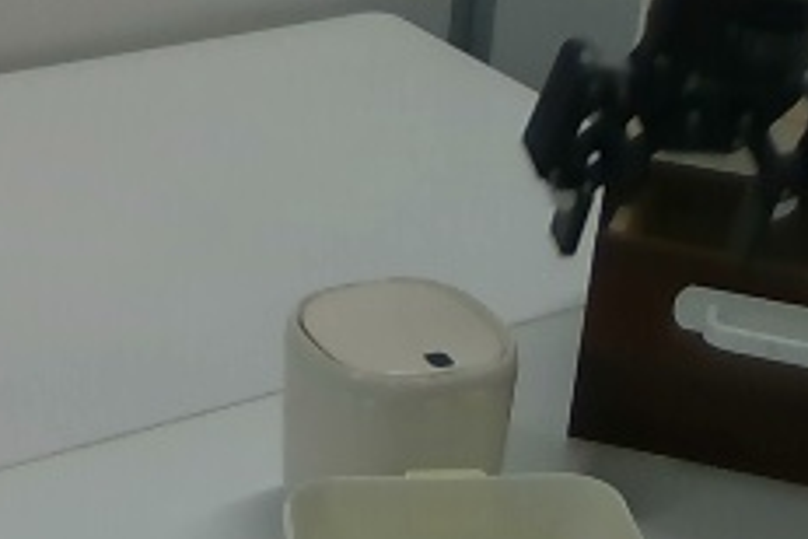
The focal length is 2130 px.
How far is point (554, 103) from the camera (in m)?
0.938
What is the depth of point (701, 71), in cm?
90.5
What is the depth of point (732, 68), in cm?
90.0
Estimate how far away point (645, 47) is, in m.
0.925
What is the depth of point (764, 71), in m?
0.902
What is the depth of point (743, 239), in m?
1.019
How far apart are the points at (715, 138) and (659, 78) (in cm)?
4.7
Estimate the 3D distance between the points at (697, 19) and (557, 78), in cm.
7.3
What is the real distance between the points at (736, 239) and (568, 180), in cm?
10.8
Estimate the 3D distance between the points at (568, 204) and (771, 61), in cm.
12.0
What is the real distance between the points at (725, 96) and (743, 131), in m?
0.018
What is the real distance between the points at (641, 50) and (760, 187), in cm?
10.8
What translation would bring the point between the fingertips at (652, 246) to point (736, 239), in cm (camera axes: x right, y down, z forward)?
4.2, -0.5, 1.3
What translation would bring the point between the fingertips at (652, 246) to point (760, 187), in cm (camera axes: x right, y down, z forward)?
5.0, -2.6, -1.1
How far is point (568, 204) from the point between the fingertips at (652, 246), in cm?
6.0
